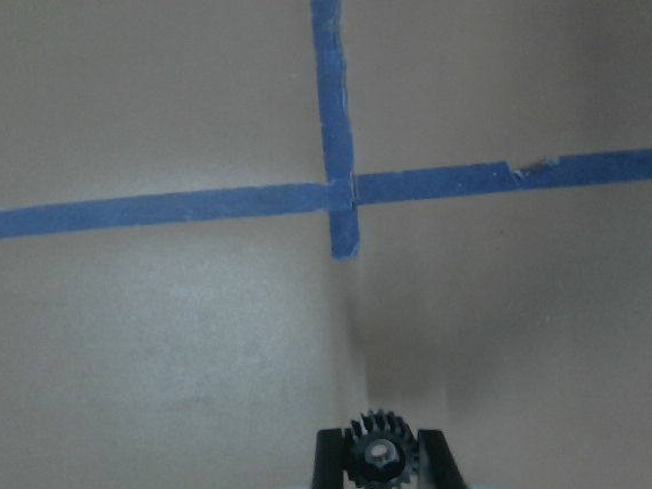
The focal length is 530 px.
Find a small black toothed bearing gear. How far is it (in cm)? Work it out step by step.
Location: (382, 448)
Opposite edges: (345, 452), (417, 452)
Size in pixels = 417 − 345 = 72 px
Actual size ≈ 2.0 cm
Depth = focal length × actual size / size in pixels = 530 × 2.0 / 72 = 14.7 cm
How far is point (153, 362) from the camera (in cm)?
19.0
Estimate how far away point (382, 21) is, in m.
0.17
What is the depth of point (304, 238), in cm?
18.0
